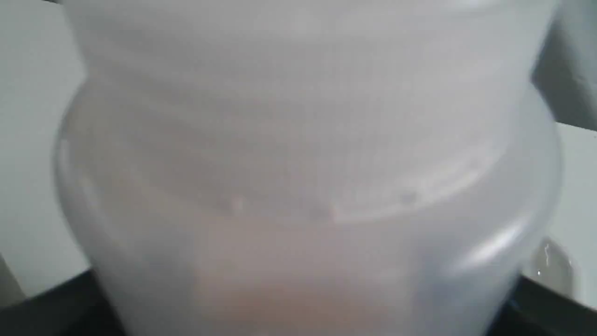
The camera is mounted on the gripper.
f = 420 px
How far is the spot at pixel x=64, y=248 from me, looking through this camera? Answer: About 23.9 cm
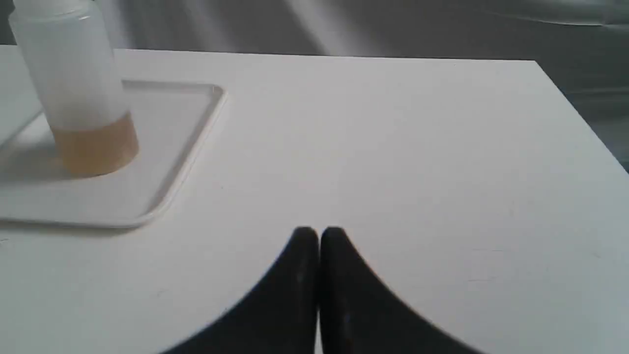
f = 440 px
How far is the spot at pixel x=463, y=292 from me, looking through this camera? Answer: About 32.8 cm
